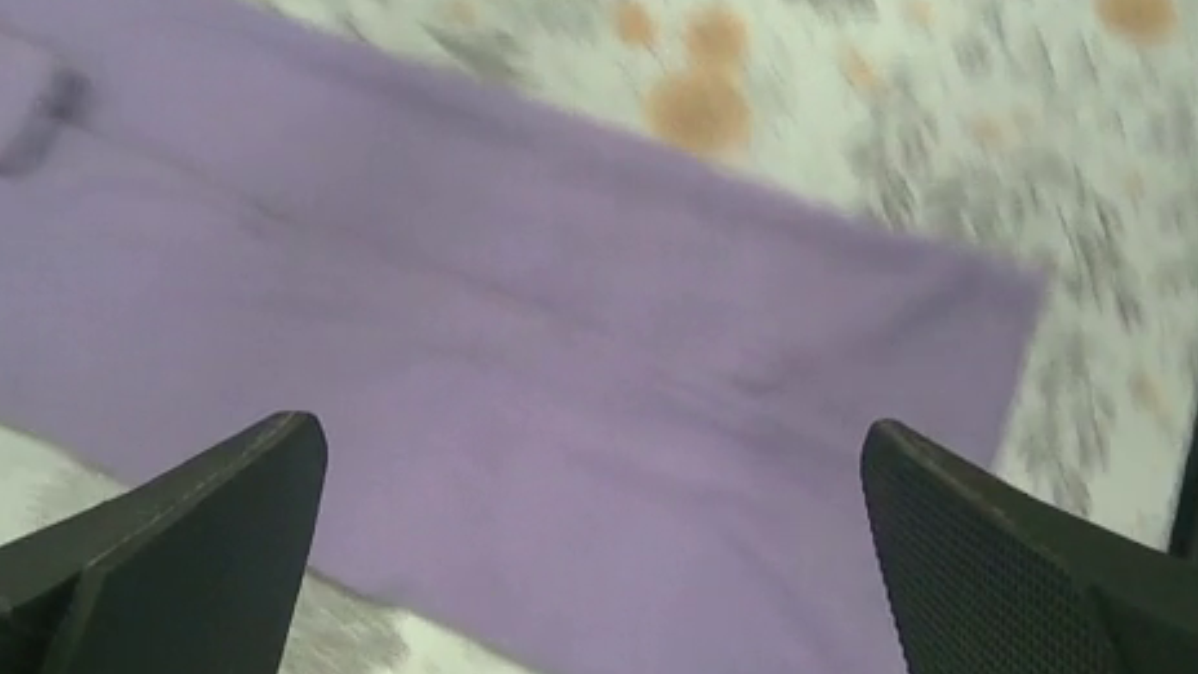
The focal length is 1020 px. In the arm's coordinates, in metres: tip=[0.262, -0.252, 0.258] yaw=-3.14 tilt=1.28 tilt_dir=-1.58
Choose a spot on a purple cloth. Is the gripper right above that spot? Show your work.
Purple cloth: pixel (595, 365)
Going straight down, the gripper lands at: (570, 624)
Offset right in the picture ≈ 0.008 m
Offset up in the picture ≈ 0.101 m
Picture right, in the arm's axes = (cos(yaw), sin(yaw)) = (cos(-3.14), sin(-3.14)) = (-1.000, -0.002)
Picture up, in the arm's axes = (-sin(yaw), cos(yaw)) = (0.002, -1.000)
Move = offset right × picture right + offset up × picture up = 0.008 × (-1.000, -0.002) + 0.101 × (0.002, -1.000) = (-0.008, -0.101) m
New position = tip + move = (0.262, -0.252) + (-0.008, -0.101) = (0.254, -0.353) m
Length of the move = √((-0.008)² + (-0.101)²) = 0.101 m
Lined up (within 0.02 m)? 0.101 ≥ 0.02, so no
